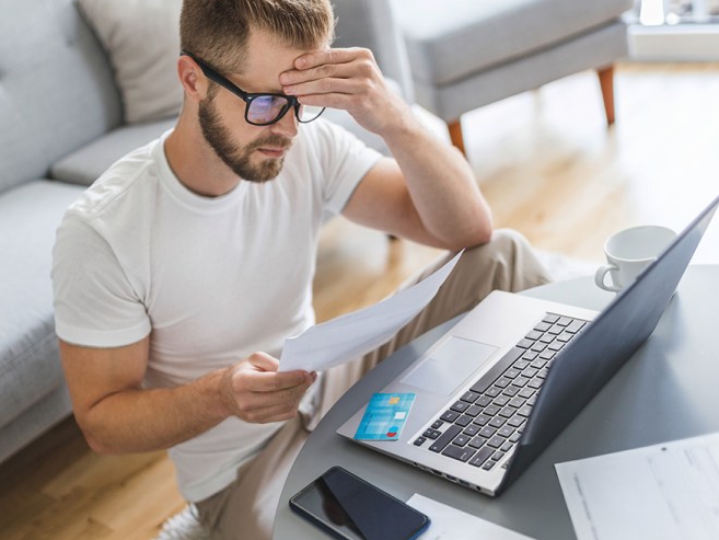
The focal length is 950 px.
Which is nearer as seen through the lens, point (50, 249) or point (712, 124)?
point (50, 249)

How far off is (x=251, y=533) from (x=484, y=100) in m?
1.76

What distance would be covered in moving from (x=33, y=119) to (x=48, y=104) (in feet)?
0.20

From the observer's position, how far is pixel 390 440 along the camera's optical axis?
1021mm

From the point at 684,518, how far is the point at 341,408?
1.38ft

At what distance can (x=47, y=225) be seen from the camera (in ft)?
6.82

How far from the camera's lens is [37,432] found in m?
1.86

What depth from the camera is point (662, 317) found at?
1134 millimetres

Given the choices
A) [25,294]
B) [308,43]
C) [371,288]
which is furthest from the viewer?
[371,288]

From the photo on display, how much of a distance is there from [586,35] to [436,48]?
0.51 metres

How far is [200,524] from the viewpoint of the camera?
5.15 feet

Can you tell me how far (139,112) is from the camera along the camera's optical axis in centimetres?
255

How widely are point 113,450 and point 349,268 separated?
1.37 metres

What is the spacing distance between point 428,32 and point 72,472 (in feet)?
4.96

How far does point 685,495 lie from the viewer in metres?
0.86

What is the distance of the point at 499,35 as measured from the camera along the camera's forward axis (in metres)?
2.70

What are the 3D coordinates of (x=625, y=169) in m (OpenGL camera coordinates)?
(0.76, 0.29, -2.73)

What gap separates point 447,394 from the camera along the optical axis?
1.08 m

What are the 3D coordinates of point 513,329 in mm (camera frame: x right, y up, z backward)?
(189, -72, -1171)

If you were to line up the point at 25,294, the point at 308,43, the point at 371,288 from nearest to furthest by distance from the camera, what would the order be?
the point at 308,43, the point at 25,294, the point at 371,288

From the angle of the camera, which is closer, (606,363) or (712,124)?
(606,363)

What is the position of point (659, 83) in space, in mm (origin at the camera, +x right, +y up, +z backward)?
(1014, 629, -3229)

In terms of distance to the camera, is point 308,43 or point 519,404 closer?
point 519,404
